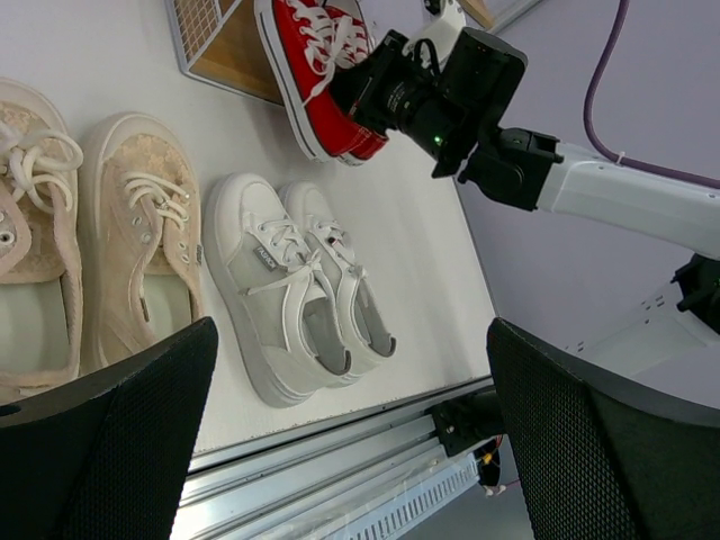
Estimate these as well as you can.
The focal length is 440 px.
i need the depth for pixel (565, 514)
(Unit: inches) 3.7 inches
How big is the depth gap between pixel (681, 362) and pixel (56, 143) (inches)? 18.4 inches
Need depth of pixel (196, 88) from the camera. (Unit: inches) 19.6 inches
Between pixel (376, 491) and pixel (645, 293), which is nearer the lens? Pixel (376, 491)
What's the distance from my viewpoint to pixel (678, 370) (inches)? 30.2 inches
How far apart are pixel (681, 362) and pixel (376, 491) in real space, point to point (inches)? 24.3 inches
